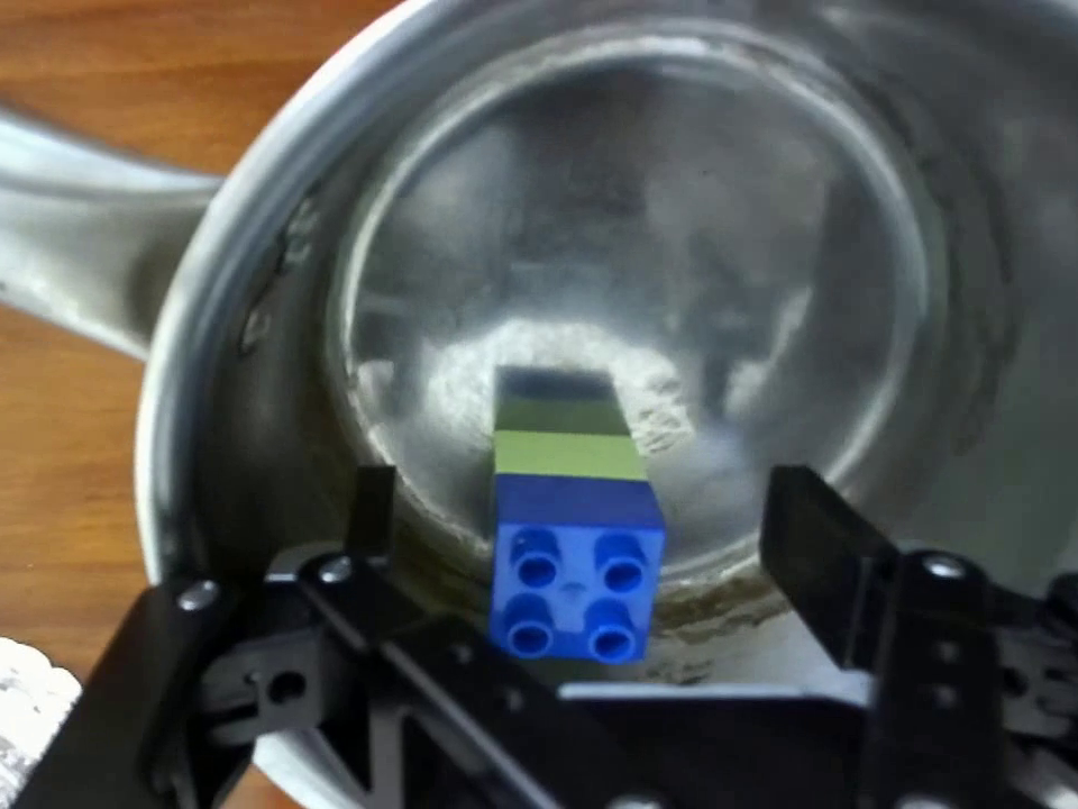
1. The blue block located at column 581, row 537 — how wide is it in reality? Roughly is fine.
1 inch
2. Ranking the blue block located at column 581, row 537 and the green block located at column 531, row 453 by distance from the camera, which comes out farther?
The green block
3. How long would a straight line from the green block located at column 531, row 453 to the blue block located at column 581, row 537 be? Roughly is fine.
1 inch
